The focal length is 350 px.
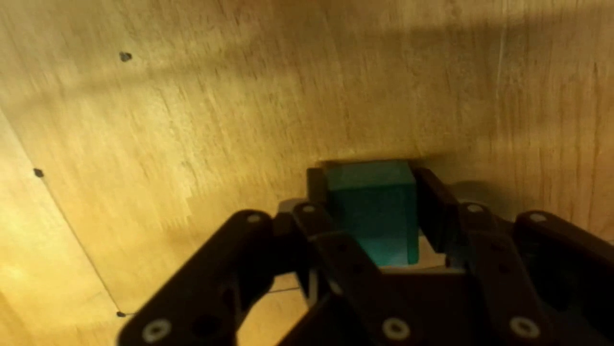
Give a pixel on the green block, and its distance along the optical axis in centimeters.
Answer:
(376,216), 14.9 centimeters

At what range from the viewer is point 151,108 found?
17.2 centimetres

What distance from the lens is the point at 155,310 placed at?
80 millimetres

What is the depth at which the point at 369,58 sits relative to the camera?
0.15 meters

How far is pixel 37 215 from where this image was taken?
0.20 meters

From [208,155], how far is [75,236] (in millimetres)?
102

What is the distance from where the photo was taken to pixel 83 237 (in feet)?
0.68

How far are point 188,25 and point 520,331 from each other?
0.527 feet

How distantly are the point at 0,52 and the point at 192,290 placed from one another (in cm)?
17.1

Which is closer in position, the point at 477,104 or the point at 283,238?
the point at 283,238

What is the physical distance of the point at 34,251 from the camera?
21.4 cm

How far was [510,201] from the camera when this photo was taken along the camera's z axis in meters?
0.17

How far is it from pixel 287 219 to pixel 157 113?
0.306 ft

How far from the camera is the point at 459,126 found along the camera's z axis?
0.522 ft

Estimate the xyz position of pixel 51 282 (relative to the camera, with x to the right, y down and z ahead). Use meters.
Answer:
(-0.162, 0.068, 0.222)

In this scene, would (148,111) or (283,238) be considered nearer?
(283,238)

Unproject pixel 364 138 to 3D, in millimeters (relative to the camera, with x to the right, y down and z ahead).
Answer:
(26, -17, 166)

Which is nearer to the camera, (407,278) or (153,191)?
(407,278)
